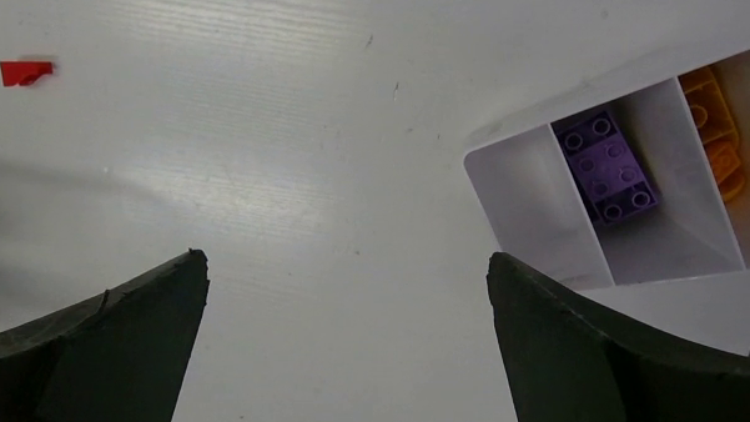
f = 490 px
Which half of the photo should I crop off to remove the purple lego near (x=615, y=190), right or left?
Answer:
Right.
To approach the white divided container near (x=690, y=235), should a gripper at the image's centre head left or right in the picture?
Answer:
Right.
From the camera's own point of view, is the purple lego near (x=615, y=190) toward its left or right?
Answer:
Right.
